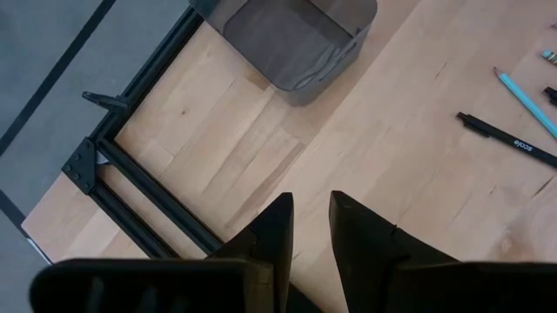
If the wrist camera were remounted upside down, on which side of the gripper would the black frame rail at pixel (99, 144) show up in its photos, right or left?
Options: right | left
right
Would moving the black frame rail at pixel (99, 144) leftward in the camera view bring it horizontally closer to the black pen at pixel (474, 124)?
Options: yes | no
no
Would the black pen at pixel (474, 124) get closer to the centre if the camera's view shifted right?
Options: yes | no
yes
